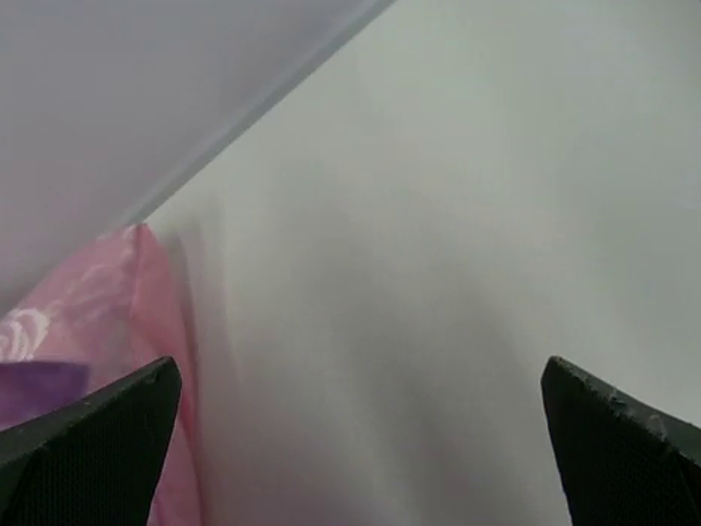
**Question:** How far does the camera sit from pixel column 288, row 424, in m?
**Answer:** 0.541

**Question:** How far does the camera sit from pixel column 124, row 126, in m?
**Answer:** 0.642

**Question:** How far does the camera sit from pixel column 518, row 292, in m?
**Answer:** 0.459

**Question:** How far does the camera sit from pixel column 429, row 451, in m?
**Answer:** 0.460

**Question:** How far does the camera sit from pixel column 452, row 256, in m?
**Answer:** 0.500

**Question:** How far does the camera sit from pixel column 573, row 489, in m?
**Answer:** 0.123

